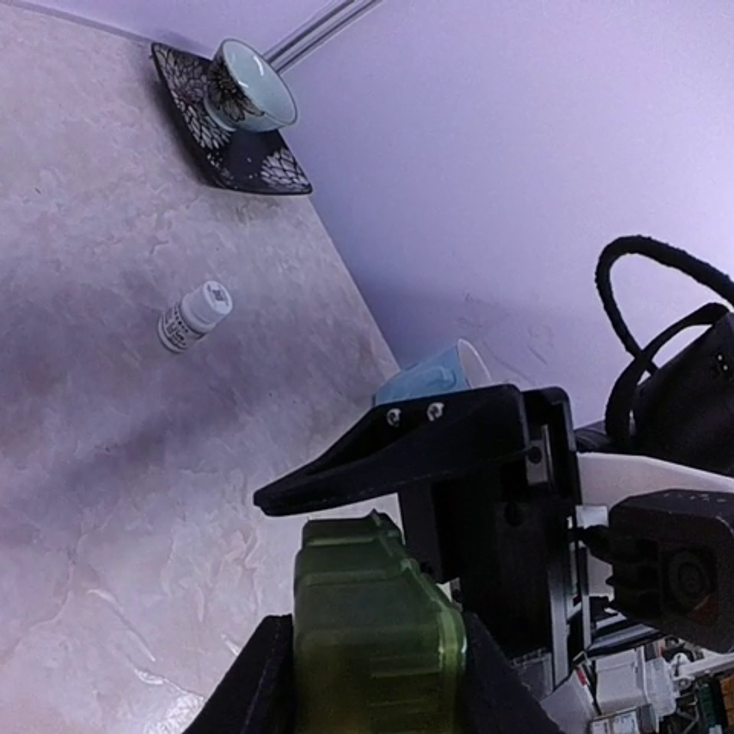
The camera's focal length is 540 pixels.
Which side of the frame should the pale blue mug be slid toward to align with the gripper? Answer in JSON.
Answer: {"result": "left"}
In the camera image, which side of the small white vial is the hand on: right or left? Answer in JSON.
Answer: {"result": "right"}
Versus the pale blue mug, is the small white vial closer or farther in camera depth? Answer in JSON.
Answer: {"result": "closer"}
